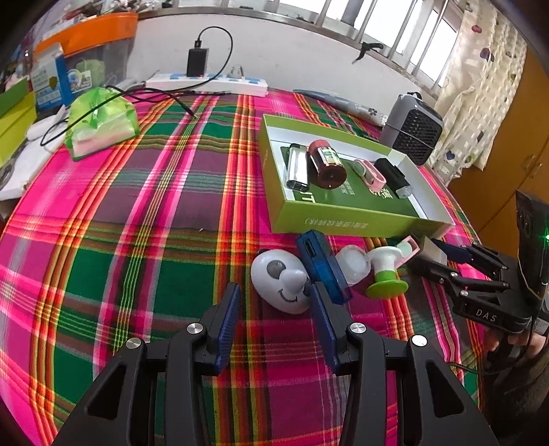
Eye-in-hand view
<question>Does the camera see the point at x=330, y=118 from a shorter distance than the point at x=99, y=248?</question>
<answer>No</answer>
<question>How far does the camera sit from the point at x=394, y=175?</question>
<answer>9.8 inches</answer>
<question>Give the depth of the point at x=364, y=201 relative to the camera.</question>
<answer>8.6 inches</answer>
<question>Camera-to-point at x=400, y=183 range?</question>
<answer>9.5 inches</answer>
